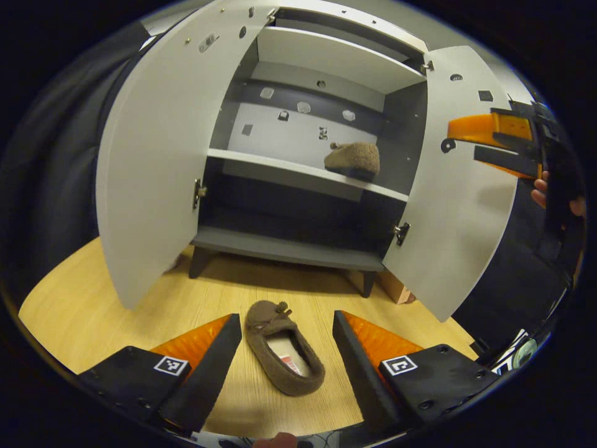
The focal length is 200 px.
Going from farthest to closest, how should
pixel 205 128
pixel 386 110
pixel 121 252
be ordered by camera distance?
pixel 386 110, pixel 205 128, pixel 121 252

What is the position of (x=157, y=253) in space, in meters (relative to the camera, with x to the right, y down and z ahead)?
(-0.209, 0.050, 0.240)

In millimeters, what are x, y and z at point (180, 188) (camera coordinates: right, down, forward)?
(-193, -67, 283)

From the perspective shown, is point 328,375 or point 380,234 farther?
point 380,234

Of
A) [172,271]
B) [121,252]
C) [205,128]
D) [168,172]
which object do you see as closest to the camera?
[121,252]

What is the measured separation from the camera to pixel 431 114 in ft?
1.126

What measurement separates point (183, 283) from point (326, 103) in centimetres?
72.5

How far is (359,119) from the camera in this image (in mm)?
582

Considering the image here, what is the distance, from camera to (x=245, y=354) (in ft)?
0.882

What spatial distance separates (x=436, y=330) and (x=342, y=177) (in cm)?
58.5

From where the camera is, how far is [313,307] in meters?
0.439

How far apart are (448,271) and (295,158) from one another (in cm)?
55.3

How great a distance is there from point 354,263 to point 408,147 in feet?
1.259

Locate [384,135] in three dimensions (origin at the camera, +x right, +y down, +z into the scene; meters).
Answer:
(0.297, -0.341, 0.579)

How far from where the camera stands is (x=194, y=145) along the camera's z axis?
28.8 cm

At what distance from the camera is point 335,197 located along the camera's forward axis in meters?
0.690

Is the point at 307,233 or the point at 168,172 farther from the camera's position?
the point at 307,233

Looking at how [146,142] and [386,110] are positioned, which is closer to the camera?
[146,142]

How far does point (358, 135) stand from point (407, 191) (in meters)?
0.310

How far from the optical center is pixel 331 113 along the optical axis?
0.560m

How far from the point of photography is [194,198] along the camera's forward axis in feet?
1.169

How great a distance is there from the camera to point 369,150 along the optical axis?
0.331 meters

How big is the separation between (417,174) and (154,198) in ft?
1.713
